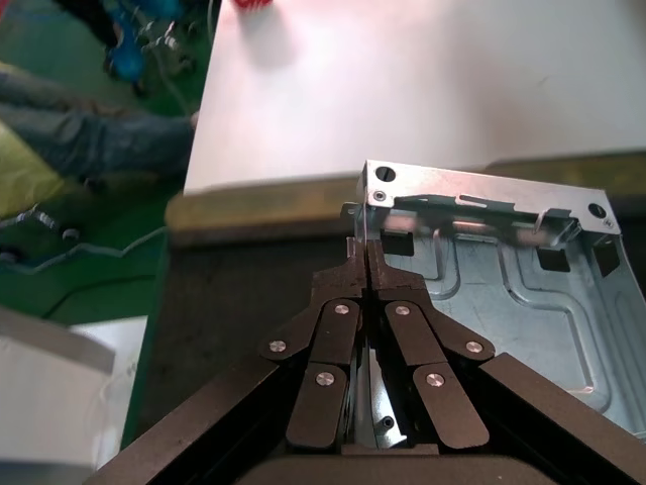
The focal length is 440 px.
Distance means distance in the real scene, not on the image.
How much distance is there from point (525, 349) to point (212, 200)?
1.033 ft

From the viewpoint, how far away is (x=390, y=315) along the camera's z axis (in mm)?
112

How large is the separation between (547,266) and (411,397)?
0.406 feet

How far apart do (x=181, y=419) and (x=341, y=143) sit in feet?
1.508

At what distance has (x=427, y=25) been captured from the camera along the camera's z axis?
1.914ft

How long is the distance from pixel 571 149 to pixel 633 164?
9.4 cm

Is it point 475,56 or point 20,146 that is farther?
point 20,146

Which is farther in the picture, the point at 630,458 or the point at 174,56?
the point at 174,56

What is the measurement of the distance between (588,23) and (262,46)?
42.2 cm

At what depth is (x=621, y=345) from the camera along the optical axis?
168 millimetres

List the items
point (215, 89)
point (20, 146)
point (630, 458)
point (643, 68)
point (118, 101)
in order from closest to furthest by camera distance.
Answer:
point (630, 458)
point (643, 68)
point (215, 89)
point (20, 146)
point (118, 101)

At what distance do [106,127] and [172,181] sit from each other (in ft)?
0.948

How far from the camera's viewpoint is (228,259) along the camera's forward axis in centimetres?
38.3

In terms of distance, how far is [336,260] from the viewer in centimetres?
36.1

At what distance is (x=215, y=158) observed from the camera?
54.0 centimetres

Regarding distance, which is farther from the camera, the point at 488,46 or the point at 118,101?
the point at 118,101

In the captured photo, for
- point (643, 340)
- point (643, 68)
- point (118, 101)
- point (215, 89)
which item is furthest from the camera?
point (118, 101)

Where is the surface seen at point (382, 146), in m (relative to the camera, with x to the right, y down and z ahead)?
(0.068, -0.110, 0.501)

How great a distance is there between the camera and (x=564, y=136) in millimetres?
453

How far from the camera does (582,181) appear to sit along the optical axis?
0.356 m

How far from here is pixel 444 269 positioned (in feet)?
0.593

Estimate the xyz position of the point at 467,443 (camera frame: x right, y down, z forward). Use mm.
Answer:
(24, 34, 73)

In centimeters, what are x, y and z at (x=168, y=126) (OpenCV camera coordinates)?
(-49.9, -37.3, 143.5)
